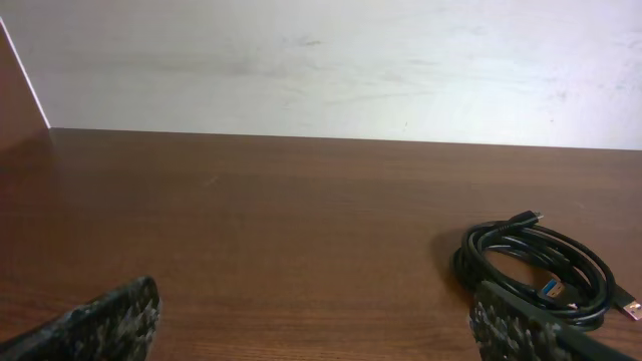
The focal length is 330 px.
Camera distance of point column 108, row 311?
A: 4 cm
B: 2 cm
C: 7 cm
C
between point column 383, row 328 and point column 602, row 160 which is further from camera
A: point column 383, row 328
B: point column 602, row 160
B
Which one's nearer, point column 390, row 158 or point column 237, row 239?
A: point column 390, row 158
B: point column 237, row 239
B
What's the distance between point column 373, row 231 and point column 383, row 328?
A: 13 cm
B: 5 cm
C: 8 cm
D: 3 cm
A
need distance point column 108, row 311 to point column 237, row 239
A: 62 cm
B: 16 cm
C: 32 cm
C
